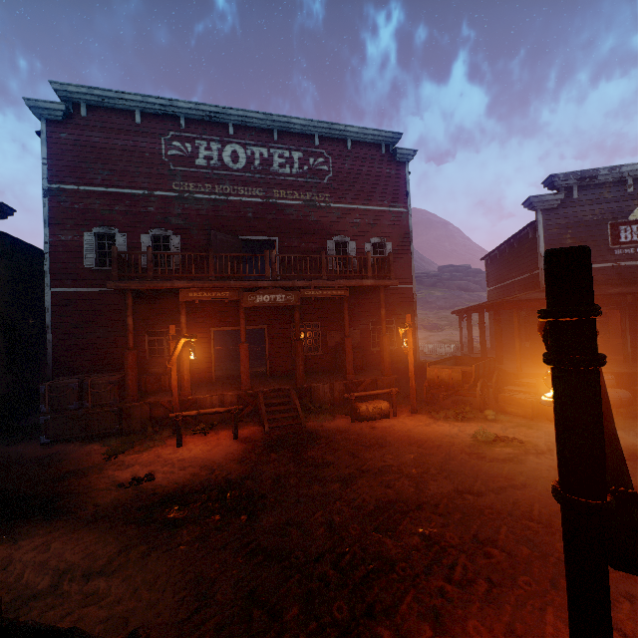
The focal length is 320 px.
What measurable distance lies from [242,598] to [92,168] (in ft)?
49.8

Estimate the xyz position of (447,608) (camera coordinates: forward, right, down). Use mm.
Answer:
(3457, 1388, 3138)

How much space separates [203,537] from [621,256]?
17.2 meters

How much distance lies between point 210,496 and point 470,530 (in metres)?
4.49

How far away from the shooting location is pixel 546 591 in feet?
11.8

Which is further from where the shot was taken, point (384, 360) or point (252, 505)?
point (384, 360)

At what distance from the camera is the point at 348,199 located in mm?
15852

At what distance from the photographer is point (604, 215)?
515 inches

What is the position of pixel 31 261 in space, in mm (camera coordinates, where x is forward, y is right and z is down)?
(13742, -12389, -2469)

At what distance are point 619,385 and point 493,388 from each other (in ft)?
15.1

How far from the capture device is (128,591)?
3891 mm

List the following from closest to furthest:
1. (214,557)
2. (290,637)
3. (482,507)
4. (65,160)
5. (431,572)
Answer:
(290,637)
(431,572)
(214,557)
(482,507)
(65,160)

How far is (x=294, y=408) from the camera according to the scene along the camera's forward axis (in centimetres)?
1073

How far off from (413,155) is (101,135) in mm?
14285

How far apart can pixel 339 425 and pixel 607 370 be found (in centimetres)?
996

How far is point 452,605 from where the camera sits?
3492 millimetres

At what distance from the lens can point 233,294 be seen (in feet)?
35.8

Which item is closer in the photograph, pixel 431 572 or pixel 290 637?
pixel 290 637

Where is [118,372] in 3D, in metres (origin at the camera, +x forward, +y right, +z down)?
(11.54, -7.27, 1.93)

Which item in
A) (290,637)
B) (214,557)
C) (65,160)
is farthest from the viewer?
(65,160)

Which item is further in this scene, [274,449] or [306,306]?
[306,306]

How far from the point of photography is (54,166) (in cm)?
1229

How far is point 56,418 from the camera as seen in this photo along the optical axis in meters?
9.70
